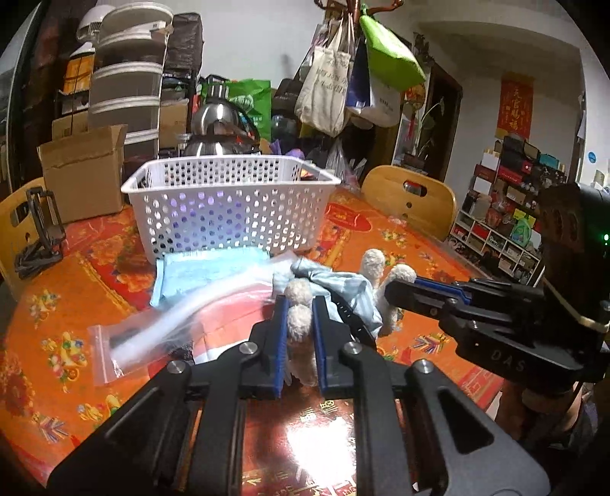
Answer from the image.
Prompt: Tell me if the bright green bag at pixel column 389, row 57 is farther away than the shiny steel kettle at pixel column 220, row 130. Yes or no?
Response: yes

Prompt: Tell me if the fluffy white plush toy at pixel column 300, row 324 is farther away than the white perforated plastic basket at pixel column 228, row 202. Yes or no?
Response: no

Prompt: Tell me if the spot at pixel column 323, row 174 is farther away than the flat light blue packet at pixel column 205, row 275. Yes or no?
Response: yes

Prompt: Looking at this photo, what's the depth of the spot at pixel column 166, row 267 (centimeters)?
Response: 24.7 centimeters

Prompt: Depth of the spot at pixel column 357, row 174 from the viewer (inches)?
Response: 41.5 inches

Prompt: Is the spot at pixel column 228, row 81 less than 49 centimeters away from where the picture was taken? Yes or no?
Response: no

